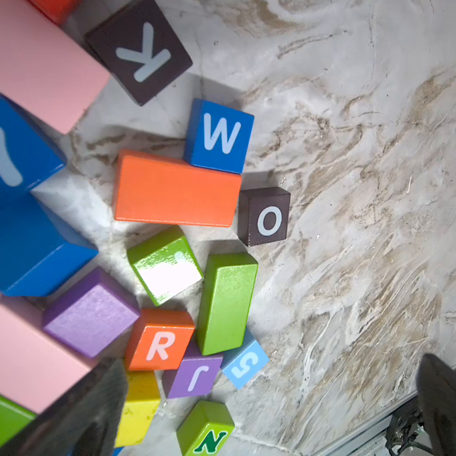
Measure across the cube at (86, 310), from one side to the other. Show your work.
Physical size ≈ 3.3 cm
Opposite edges: (68, 289), (113, 341)
Size in the image = sqrt((113 - 68)^2 + (341 - 289)^2) = 69 px
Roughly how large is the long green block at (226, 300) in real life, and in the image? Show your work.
Physical size ≈ 6.2 cm
Opposite edges: (218, 352), (234, 253)
Size in the image = sqrt((234 - 218)^2 + (352 - 253)^2) = 100 px
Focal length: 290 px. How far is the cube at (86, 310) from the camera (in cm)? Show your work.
Distance = focal length * physical size / size in the image = 290 * 3.3 / 69 = 13.9 cm
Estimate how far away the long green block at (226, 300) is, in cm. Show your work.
Distance = focal length * physical size / size in the image = 290 * 6.2 / 100 = 18.0 cm
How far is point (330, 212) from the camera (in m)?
0.228
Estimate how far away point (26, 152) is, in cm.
10.9
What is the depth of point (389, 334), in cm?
34.7
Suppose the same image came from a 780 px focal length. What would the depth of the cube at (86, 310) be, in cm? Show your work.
Distance = focal length * physical size / size in the image = 780 * 3.3 / 69 = 37.3 cm
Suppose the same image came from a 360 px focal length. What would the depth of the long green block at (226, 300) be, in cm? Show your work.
Distance = focal length * physical size / size in the image = 360 * 6.2 / 100 = 22.3 cm
